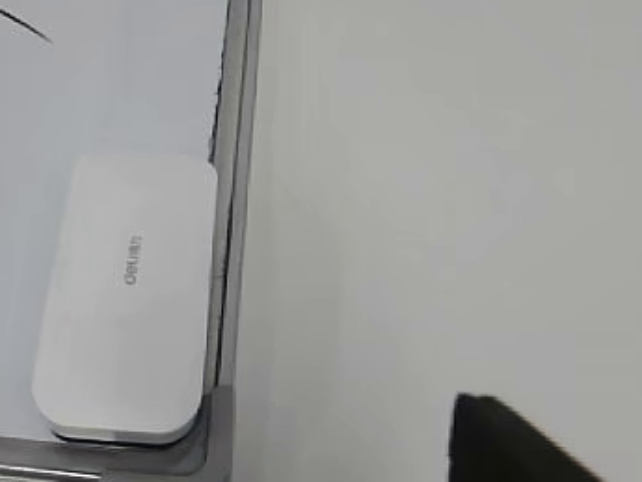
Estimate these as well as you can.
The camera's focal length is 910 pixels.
distance pixel (173, 354) and pixel (99, 103)
I need it in centimeters. A rough figure will do. Digits only.
Answer: 16
Which has more distance from the camera: pixel (497, 222) or pixel (173, 354)?
Answer: pixel (497, 222)
Is the gap between the camera and pixel (244, 239) smaller than 74 centimetres?
Answer: Yes
Pick the nearer of pixel (127, 26) and pixel (69, 382).
Answer: pixel (69, 382)
Give the depth of pixel (99, 103) relative to the camera. I need it in centimeters. A rough figure will do. Digits only.
Answer: 43
